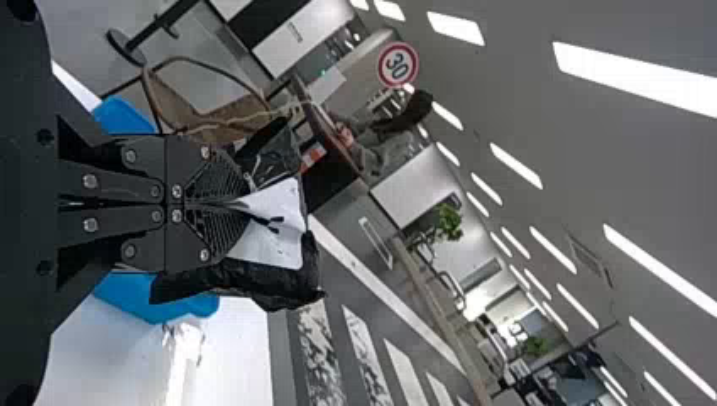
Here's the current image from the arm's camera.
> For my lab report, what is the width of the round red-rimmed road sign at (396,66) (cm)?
The round red-rimmed road sign at (396,66): about 43.8 cm.
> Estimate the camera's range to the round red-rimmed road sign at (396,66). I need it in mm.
Close to 3943 mm.
